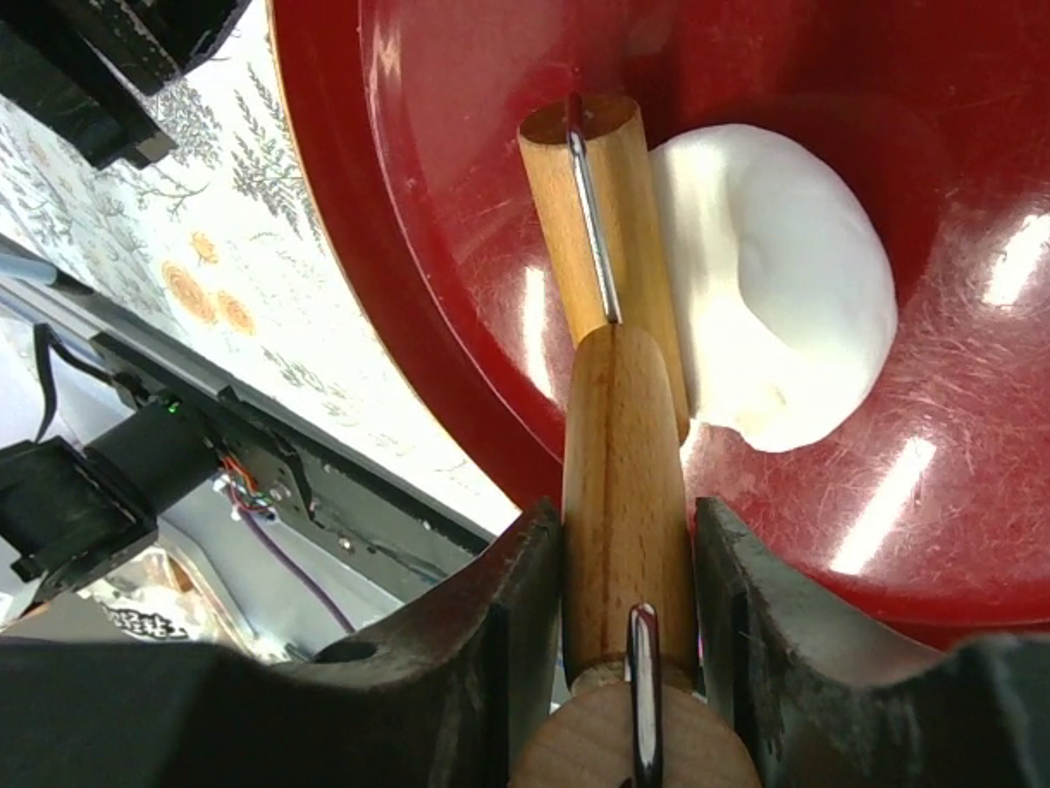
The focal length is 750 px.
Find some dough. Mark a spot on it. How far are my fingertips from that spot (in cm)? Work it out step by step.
Where the fingertips would meet: at (631, 513), depth: about 14.9 cm
Dough: at (777, 258), depth: about 16.9 cm
Forward = object depth - fingertip depth = 16.9 - 14.9 = 2.0 cm
Right of the fingertips: about 3.3 cm
Down from the fingertips: about -5.5 cm
Distance = sqrt(forward^2 + right^2 + down^2) = sqrt(2.0^2 + 3.3^2 + (-5.5)^2) = 6.7 cm
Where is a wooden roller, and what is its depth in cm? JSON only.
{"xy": [610, 110], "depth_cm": 17.2}
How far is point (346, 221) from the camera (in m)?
0.254
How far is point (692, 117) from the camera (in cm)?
18.5
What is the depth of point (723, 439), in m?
0.252
